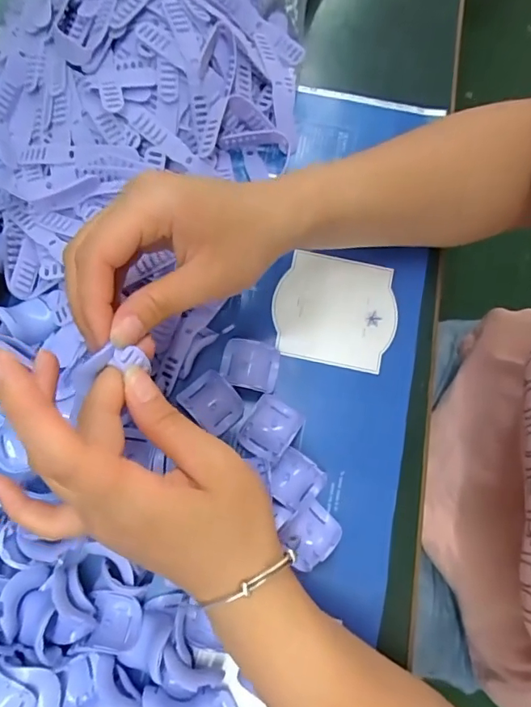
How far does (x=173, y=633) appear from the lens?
0.880ft

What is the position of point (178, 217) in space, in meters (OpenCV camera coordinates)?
(-0.039, -0.061, 0.222)

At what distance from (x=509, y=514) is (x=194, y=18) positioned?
16.01 inches

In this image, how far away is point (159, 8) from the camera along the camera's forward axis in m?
0.34

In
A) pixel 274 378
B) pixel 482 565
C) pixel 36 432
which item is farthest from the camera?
pixel 482 565

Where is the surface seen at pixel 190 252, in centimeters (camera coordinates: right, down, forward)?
(-3.6, -4.8, 23.8)

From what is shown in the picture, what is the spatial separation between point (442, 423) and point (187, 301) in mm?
278

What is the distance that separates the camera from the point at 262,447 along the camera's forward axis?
1.023ft

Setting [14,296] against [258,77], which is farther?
[258,77]

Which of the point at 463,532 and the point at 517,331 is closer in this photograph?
the point at 463,532

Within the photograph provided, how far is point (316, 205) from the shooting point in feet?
0.88

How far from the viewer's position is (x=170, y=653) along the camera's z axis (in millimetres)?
259

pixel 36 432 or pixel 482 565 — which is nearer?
pixel 36 432

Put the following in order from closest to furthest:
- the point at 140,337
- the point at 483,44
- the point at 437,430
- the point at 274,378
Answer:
the point at 140,337
the point at 274,378
the point at 437,430
the point at 483,44

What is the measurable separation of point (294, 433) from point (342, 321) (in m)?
0.09

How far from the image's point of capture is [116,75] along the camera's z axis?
33.7 centimetres

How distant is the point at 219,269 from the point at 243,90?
199 mm

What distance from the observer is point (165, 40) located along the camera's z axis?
335mm

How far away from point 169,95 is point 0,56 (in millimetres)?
127

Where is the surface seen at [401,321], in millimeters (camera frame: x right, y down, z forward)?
(93, -22, 345)

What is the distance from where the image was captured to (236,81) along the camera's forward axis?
35.9 centimetres

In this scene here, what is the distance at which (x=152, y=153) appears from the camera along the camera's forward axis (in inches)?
13.31

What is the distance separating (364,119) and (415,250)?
0.405 ft
